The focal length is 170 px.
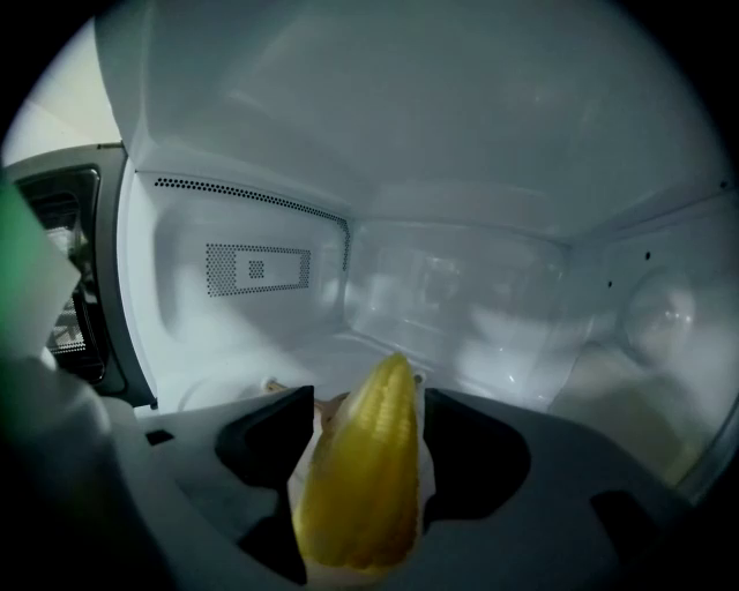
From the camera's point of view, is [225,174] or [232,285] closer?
[225,174]

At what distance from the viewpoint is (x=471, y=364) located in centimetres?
20.6

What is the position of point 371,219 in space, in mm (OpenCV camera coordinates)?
(4, -123, 250)

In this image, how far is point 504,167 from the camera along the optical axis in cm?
9.4

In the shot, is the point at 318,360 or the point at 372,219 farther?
the point at 372,219

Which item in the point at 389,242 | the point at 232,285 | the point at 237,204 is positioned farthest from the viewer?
the point at 389,242

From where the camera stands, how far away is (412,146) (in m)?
0.104

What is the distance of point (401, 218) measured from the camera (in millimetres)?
227

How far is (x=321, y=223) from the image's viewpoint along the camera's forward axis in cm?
22.4

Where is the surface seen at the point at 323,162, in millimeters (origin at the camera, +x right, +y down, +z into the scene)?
(-42, -130, 136)

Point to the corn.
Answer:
(365, 486)

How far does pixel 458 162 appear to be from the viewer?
0.351 ft

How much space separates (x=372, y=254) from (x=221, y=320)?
21.5cm

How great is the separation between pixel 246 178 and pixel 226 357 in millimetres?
180

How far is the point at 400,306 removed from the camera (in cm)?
25.5

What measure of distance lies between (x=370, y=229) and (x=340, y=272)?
0.271 feet

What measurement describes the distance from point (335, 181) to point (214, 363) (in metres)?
0.227

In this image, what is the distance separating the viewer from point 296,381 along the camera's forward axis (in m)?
0.160
